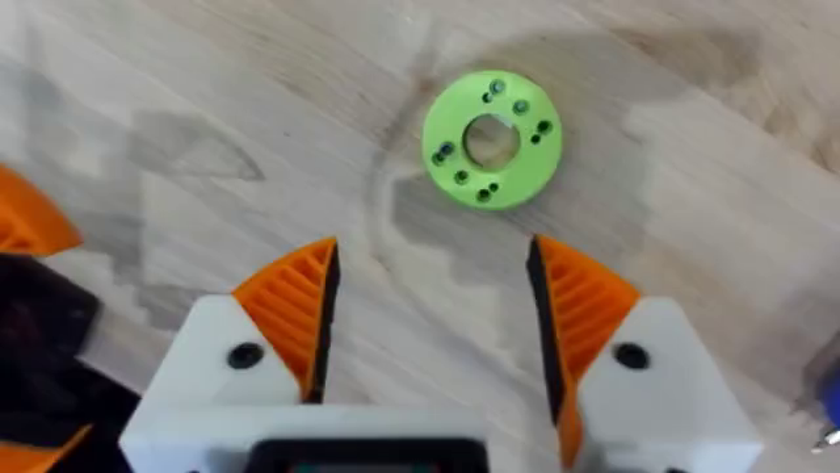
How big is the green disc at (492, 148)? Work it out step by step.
Physical size ≈ 8.7 cm
Opposite edges: (492, 71), (492, 209)
Size in the image = 209 − 71 = 138 px
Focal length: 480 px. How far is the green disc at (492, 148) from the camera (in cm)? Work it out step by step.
Distance = focal length × physical size ÷ size in the image = 480 × 8.7 ÷ 138 = 30.3 cm
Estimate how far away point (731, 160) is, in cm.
30.6
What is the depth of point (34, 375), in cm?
42.5
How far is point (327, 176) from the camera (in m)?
0.349
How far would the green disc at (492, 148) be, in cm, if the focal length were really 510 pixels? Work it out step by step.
Distance = focal length × physical size ÷ size in the image = 510 × 8.7 ÷ 138 = 32.2 cm
